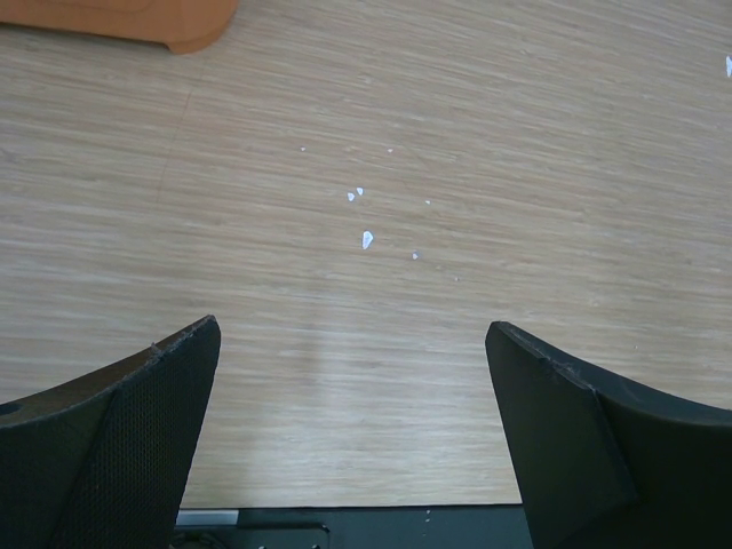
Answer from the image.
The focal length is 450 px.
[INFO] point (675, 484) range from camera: 0.06 metres
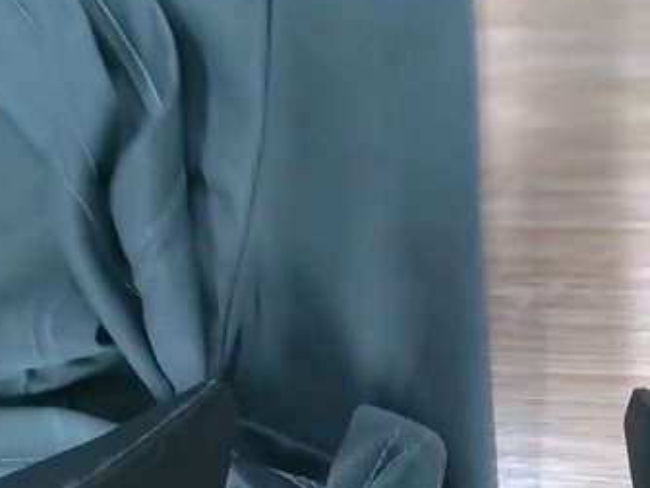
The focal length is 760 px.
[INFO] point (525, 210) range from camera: 0.19 metres
